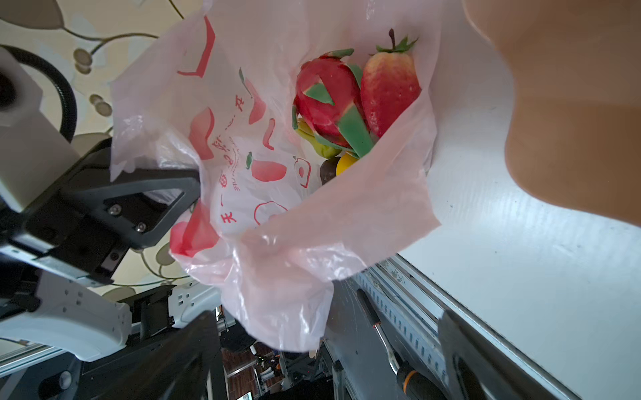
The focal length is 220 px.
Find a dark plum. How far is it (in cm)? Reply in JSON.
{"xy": [327, 172], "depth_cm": 35.9}
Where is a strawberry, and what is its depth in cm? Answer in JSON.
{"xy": [389, 90], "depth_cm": 20.7}
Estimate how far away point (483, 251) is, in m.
0.208
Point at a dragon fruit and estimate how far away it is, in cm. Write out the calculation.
Position in the image: (326, 97)
Opposite edges: (320, 56), (335, 147)
Span in pixels = sqrt((335 - 320)^2 + (147 - 56)^2) = 92 px
True span: about 10.6 cm
Depth = focal length * true span / span in pixels = 220 * 10.6 / 92 = 25.3 cm
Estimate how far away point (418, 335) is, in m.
0.316
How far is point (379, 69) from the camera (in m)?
0.205
